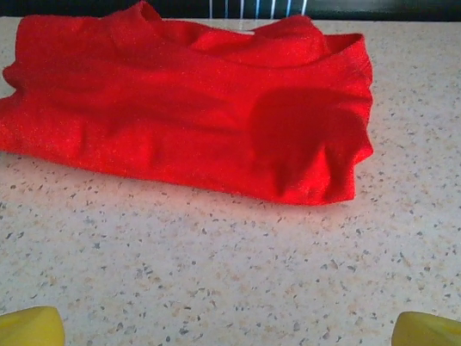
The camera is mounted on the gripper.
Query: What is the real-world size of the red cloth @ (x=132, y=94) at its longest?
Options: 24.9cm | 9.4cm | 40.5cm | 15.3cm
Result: 24.9cm
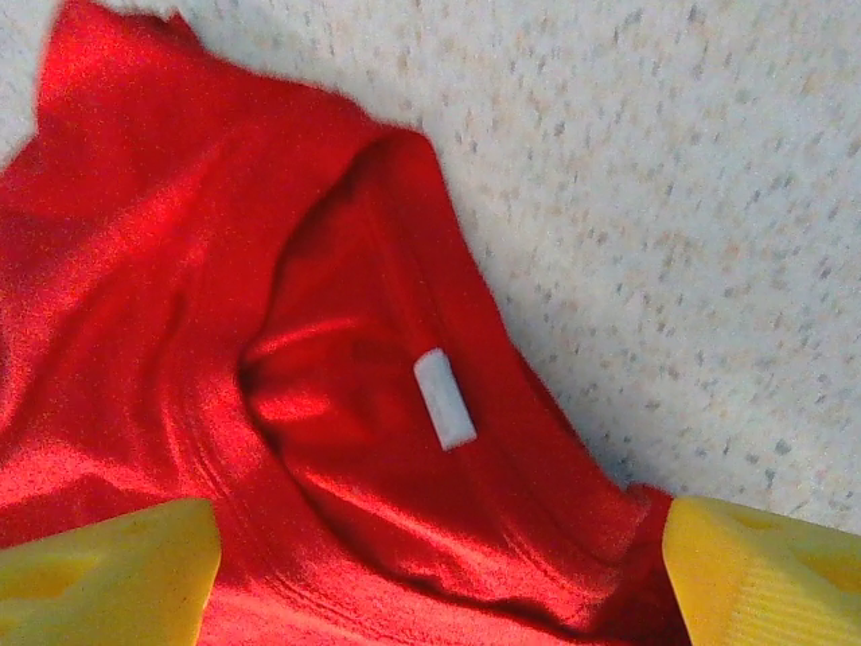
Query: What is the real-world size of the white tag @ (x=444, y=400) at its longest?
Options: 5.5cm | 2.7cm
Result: 2.7cm
